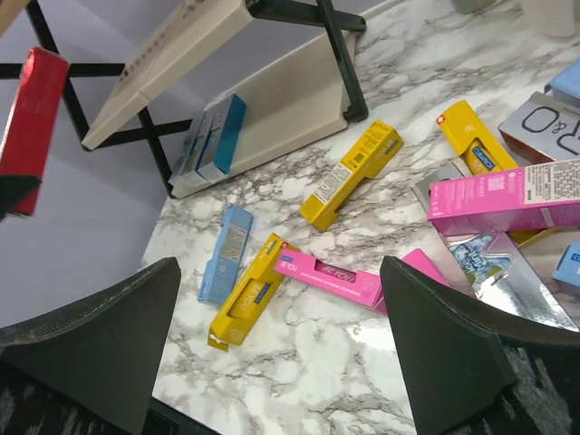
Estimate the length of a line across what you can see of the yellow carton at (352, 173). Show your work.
Physical size ~ 15.5 cm
Edges: (310, 223), (392, 129)
Size in the image = sqrt((392 - 310)**2 + (223 - 129)**2) = 125 px
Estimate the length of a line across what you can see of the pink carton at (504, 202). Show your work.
Physical size ~ 4.8 cm
Edges: (502, 171), (507, 231)
Size in the image = sqrt((507 - 502)**2 + (231 - 171)**2) = 60 px
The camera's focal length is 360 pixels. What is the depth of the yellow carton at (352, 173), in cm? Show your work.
Depth = focal length * physical size / size in the image = 360 * 15.5 / 125 = 44.6 cm
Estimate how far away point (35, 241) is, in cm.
71.5
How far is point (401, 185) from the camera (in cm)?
43.3
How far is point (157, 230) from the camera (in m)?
0.850
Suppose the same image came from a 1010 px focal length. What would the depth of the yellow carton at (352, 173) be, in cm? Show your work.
Depth = focal length * physical size / size in the image = 1010 * 15.5 / 125 = 125.2 cm
